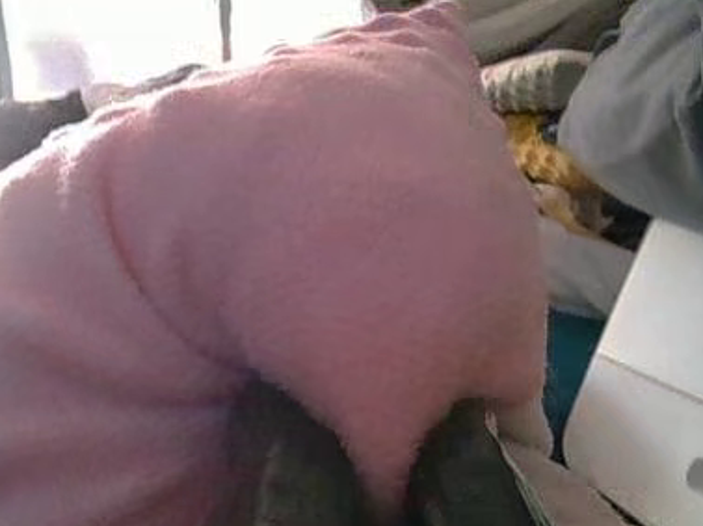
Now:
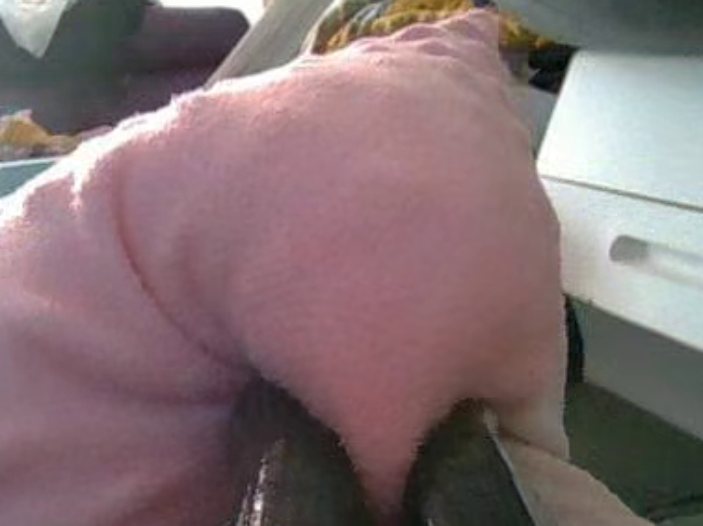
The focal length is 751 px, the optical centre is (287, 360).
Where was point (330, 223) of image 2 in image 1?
moved
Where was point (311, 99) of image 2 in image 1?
moved
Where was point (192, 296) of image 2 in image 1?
moved
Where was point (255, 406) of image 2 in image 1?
on the gripper
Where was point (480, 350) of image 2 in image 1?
moved
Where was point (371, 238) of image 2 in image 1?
moved
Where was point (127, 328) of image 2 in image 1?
moved
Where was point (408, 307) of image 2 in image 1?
moved
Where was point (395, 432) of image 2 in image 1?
moved
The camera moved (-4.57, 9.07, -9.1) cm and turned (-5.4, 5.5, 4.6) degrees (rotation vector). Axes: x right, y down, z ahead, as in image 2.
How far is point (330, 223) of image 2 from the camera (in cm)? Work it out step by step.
In image 1: it moved, so can't triangulate
Depth: about 8.1 cm
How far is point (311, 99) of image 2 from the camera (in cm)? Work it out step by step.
In image 1: it moved, so can't triangulate
Depth: about 9.2 cm
